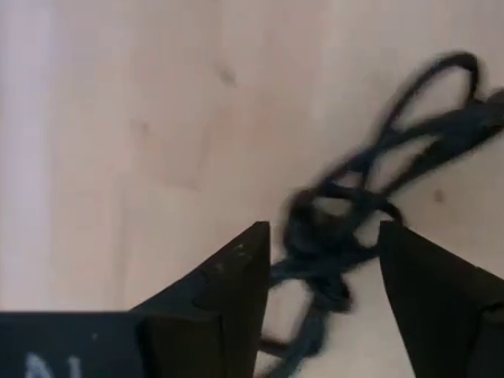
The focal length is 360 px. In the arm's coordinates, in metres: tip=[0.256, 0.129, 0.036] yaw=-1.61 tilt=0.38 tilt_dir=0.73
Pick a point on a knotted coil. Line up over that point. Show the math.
Knotted coil: at (326, 217)
Where the gripper would land: (339, 227)
Gap right in the image ≈ -0.006 m
Gap up in the image ≈ 0.003 m
Image right, in the arm's axes = (cos(yaw), sin(yaw)) = (cos(-1.61), sin(-1.61)) = (-0.039, -0.999)
Image up, in the arm's axes = (-sin(yaw), cos(yaw)) = (0.999, -0.039)
Move = gap right × image right + gap up × image up = -0.006 × (-0.039, -0.999) + 0.003 × (0.999, -0.039) = (0.003, 0.006) m
New position = tip + move = (0.256, 0.129) + (0.003, 0.006) = (0.259, 0.135) m
Length of the move = √(0.003² + 0.006²) = 0.007 m
Already lined up (within 0.02 m)? 0.007 < 0.02, so yes
